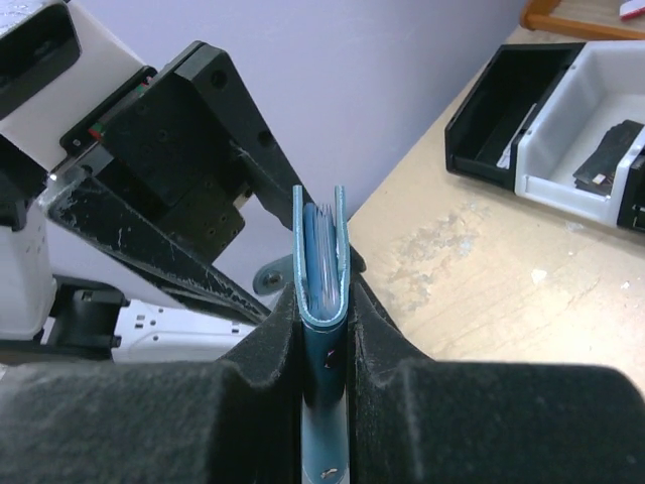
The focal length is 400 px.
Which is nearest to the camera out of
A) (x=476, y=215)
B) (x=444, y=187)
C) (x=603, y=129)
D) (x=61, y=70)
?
(x=61, y=70)

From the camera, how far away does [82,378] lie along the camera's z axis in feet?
0.11

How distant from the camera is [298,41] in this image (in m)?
0.56

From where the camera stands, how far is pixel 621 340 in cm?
38.1

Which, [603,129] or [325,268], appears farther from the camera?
[603,129]

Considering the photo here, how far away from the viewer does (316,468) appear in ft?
0.50

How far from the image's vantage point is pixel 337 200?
151 millimetres

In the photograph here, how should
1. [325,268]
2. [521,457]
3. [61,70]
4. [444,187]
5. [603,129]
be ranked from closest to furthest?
[521,457]
[325,268]
[61,70]
[603,129]
[444,187]

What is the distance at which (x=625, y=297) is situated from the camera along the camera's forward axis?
1.286 feet

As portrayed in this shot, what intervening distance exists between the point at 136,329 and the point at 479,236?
0.44 m

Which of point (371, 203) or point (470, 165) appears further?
point (371, 203)

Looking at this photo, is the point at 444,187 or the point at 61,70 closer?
the point at 61,70

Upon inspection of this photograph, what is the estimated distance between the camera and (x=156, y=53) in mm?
514

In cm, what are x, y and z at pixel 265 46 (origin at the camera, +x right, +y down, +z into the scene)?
(-8.9, -28.1, 55.1)

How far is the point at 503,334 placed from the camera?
0.46 metres

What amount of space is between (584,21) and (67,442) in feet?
2.40

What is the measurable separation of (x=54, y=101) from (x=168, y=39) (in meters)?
0.44

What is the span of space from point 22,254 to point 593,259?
536 mm

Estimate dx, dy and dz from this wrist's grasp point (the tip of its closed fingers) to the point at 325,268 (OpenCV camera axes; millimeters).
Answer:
(0, -9, -30)

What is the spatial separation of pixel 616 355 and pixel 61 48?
0.48 meters

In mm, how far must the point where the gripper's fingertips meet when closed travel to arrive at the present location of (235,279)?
658

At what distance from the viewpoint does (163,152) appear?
173 millimetres

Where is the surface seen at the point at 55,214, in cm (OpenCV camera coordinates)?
(-9.7, -1.2, 13.9)

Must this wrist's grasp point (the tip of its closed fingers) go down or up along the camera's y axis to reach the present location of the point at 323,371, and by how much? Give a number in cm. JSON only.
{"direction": "down", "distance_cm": 2.0}

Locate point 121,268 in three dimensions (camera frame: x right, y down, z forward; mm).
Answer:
(-360, 37, 681)

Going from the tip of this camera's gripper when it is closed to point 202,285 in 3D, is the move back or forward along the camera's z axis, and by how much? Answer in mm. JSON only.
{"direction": "forward", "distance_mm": 23}

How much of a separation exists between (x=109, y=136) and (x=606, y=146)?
517mm
